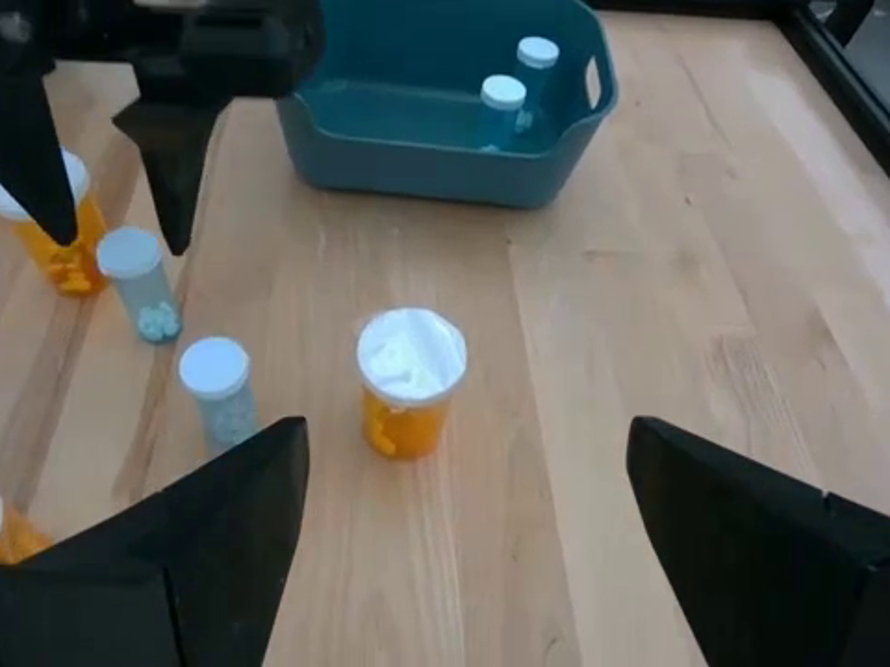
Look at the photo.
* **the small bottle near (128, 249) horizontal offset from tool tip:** Left: 14cm
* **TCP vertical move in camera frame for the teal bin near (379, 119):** Up
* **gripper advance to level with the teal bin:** 36cm
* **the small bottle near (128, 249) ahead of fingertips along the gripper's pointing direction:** 17cm
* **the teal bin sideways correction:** Left: 3cm
